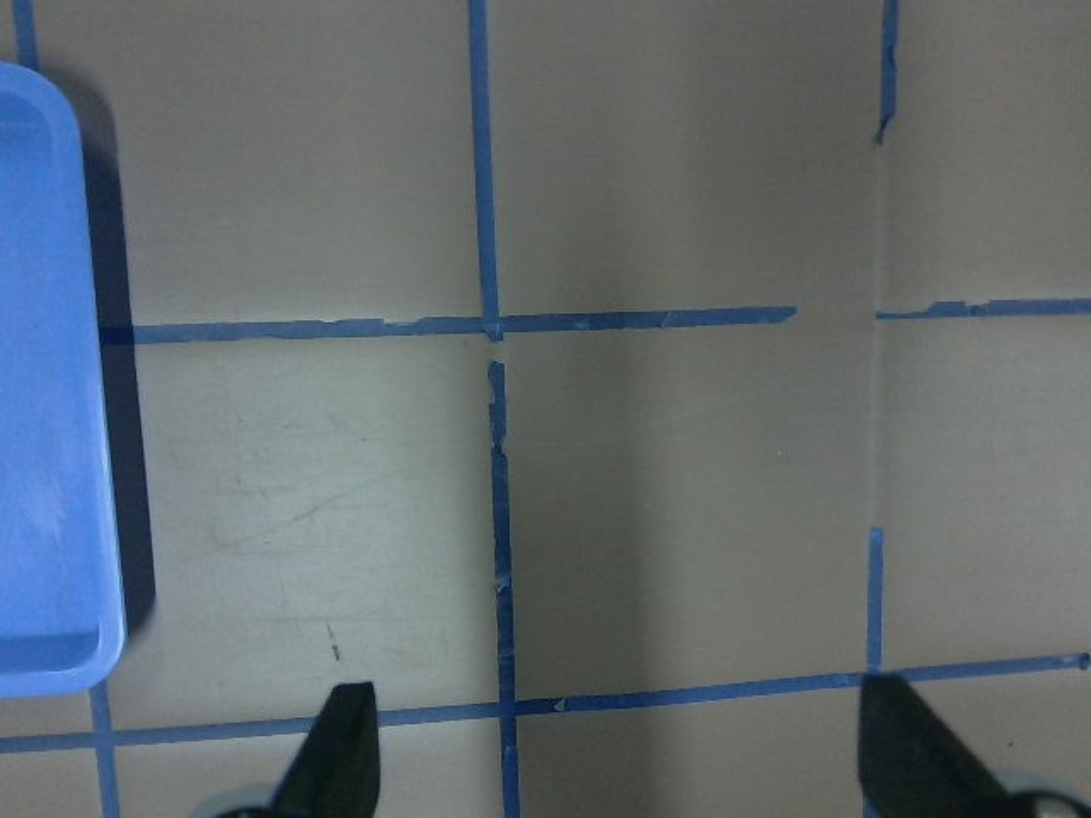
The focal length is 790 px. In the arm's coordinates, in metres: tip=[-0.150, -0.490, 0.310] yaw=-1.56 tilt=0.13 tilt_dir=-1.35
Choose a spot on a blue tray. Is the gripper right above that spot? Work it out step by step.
Blue tray: pixel (62, 612)
Spot straight below the gripper: (508, 464)
Gap right in the picture ≈ -0.259 m
Gap up in the picture ≈ -0.076 m
Picture right, in the arm's axes = (cos(yaw), sin(yaw)) = (cos(-1.56), sin(-1.56)) = (0.011, -1.000)
Picture up, in the arm's axes = (-sin(yaw), cos(yaw)) = (1.000, 0.011)
Move = gap right × picture right + gap up × picture up = -0.259 × (0.011, -1.000) + (-0.076) × (1.000, 0.011) = (-0.079, 0.258) m
Goal = tip + move = (-0.150, -0.490) + (-0.079, 0.258) = (-0.229, -0.232) m
Length of the move = √((-0.079)² + 0.258²) = 0.270 m
Lined up (within 0.02 m)? 0.270 ≥ 0.02, so no
